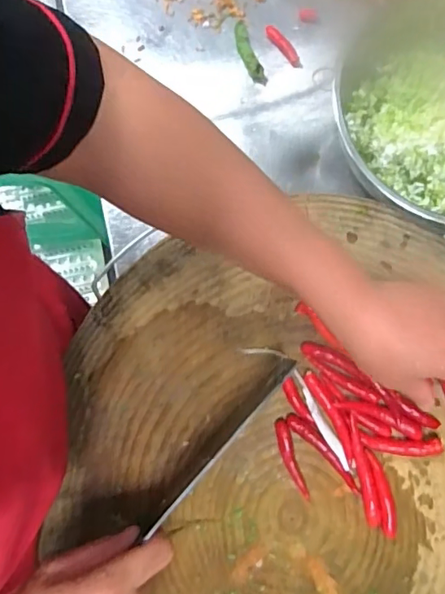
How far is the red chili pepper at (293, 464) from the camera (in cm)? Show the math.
Edge pixels: (279, 417), (304, 499)
Actual span ≈ 7.0 cm
Apparent span = √((304 - 279)² + (499 - 417)²) = 86 px
Focal length ≈ 510 px
Depth = focal length × actual span / apparent span = 510 × 7.0 / 86 = 41.5 cm
